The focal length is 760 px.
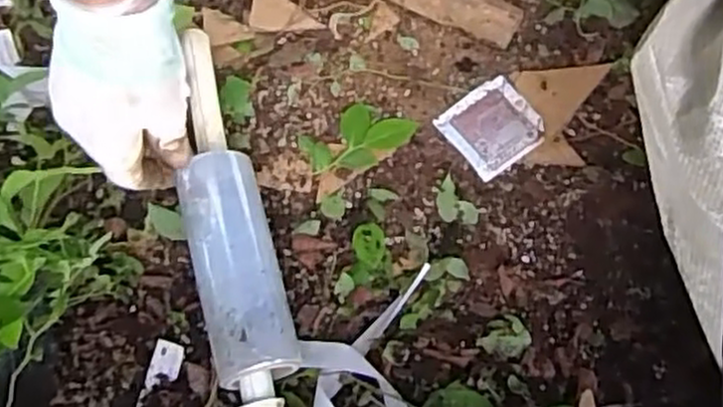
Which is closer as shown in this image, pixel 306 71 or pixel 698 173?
pixel 698 173

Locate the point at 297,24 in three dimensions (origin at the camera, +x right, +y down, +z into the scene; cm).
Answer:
(-4.9, -14.4, 61.9)

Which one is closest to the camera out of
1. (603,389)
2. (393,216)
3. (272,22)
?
(603,389)

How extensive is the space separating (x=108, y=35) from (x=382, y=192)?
0.725 ft

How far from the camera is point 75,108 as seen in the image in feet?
1.466

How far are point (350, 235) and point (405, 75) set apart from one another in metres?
0.138

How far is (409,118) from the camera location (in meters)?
0.579

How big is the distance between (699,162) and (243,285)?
321 millimetres

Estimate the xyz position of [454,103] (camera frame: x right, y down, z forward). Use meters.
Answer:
(0.074, -0.077, 0.584)

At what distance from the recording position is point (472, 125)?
57.1 cm

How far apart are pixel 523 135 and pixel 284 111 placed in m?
0.184

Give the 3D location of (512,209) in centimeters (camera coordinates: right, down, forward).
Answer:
(11.0, 0.4, 54.3)

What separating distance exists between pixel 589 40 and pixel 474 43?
0.090m

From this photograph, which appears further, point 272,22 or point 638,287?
point 272,22

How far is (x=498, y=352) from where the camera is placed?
496mm

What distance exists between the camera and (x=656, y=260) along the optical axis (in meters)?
0.514

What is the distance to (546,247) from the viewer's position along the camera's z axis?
52.3cm

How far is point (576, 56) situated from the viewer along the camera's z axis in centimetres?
58.5

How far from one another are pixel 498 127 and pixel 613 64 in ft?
0.343

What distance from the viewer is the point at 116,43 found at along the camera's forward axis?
1.375ft

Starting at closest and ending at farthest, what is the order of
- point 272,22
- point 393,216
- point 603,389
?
point 603,389
point 393,216
point 272,22

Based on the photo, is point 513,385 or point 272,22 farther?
point 272,22

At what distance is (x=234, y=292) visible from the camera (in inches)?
19.35
